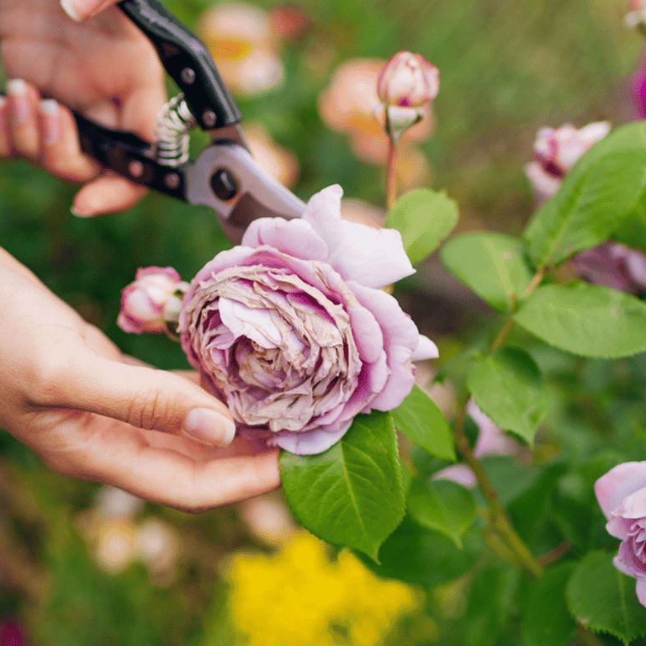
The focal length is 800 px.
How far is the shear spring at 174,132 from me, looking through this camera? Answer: 30.0 cm.
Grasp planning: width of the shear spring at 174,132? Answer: 1.3 cm.
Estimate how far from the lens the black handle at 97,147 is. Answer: 34.7 cm.
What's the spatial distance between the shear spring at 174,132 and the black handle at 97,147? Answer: 6.6 cm.
